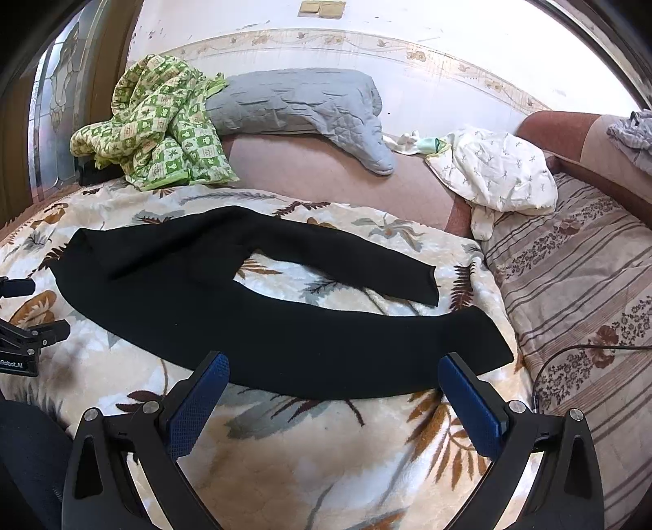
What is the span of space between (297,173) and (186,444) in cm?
63.7

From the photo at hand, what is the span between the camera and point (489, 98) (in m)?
0.59

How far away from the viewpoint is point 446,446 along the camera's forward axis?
15.7 cm

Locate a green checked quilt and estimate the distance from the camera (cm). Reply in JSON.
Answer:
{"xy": [155, 131], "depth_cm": 43.3}

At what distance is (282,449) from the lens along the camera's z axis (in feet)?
0.50

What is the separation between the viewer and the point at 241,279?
0.30 meters

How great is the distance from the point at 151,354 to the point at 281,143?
59.1 centimetres

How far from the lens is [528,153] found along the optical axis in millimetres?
419

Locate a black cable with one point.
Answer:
[591,346]

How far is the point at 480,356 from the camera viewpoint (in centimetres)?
19.7

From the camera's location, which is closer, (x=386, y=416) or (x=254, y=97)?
(x=386, y=416)

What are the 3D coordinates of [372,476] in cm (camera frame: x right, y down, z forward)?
(3.0, 14.5, 14.2)

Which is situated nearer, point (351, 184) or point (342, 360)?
point (342, 360)

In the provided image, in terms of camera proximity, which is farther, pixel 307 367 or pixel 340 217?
pixel 340 217

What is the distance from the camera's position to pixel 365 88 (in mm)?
565

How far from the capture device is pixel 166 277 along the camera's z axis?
25.3cm

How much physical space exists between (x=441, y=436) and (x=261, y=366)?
0.16 metres

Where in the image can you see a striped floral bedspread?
(579,285)

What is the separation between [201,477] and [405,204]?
0.64m

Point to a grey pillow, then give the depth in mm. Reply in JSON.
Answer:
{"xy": [302, 106], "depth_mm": 491}

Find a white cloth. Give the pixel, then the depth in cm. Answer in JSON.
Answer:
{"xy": [497, 171], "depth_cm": 47.0}

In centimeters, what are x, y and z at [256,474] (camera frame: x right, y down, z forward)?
(-5.3, 13.6, 13.1)
